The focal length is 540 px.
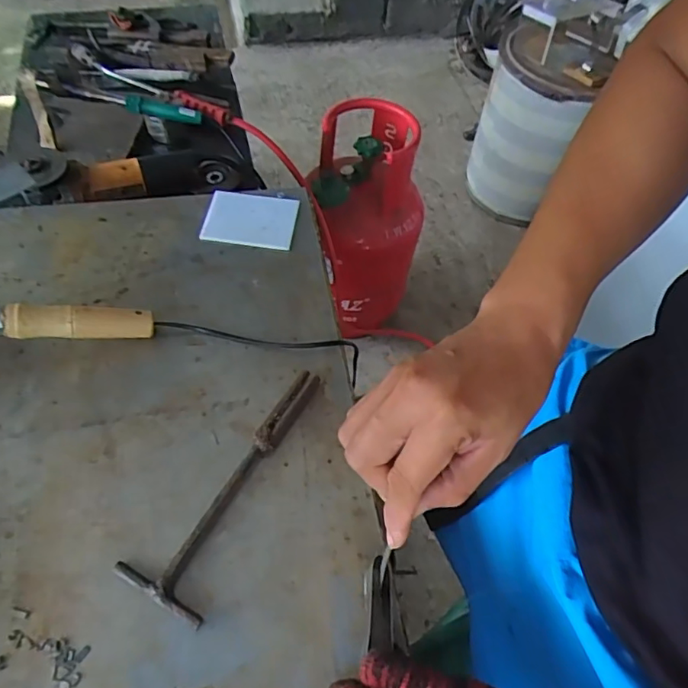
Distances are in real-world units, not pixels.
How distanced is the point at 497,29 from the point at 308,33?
0.892 meters

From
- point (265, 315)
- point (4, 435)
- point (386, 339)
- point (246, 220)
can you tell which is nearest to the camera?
point (4, 435)

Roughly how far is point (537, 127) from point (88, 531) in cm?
148.2

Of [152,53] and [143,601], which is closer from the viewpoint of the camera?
[143,601]

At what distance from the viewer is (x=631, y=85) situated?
0.348 metres

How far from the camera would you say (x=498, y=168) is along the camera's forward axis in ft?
5.724

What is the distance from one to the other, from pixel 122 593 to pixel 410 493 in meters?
0.250

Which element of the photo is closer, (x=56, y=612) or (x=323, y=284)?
(x=56, y=612)

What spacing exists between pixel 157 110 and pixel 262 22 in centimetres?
169.1

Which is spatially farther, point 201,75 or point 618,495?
point 201,75

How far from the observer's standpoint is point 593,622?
0.367 m

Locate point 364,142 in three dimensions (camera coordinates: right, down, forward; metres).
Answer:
(0.042, -0.405, 1.095)

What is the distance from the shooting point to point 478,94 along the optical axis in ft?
7.532

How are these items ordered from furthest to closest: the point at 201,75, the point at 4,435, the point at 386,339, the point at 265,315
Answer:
the point at 386,339, the point at 201,75, the point at 265,315, the point at 4,435

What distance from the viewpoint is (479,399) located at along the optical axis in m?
0.287

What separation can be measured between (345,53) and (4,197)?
2091 mm

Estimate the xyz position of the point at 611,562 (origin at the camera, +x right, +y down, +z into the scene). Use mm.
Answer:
(181, 148, 369)

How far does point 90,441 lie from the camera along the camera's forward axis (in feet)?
1.539

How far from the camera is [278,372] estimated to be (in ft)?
1.720

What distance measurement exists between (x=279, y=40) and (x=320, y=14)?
26.7 centimetres

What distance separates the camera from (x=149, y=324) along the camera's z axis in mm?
521

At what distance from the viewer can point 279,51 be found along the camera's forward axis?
7.423ft

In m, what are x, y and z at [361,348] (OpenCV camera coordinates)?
(0.048, 0.011, 1.468)
